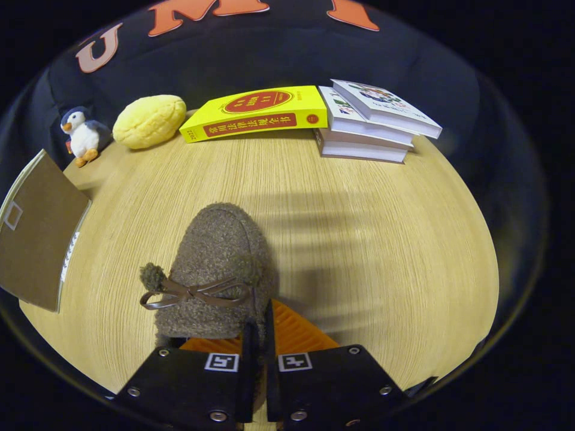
Taking depth into account, the table at column 380, row 239 and the spot at pixel column 202, row 340 are 210mm apart.
A straight line from the spot at pixel column 142, row 313 to the spot at pixel column 130, row 261 would be 79mm long.
Seen from the camera, the table at column 380, row 239 lies at a depth of 213mm.
The spot at pixel column 258, row 179 lies at a distance from the spot at pixel column 377, row 315 of about 239mm.
From the viewpoint of this photo, the spot at pixel column 377, row 315 is 159mm away.
